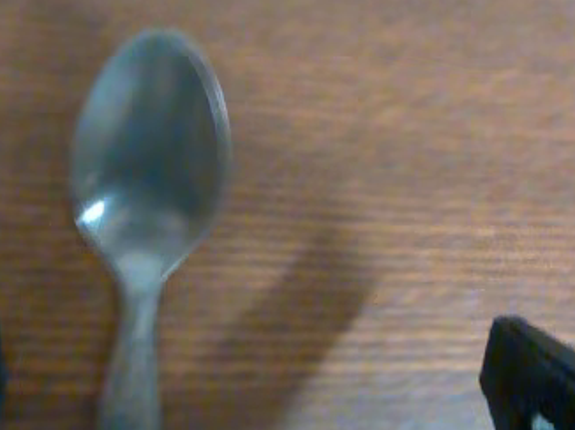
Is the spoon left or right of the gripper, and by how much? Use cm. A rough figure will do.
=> left: 2 cm
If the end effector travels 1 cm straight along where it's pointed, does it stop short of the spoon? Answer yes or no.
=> yes
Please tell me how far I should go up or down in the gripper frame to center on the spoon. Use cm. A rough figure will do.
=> up: 2 cm
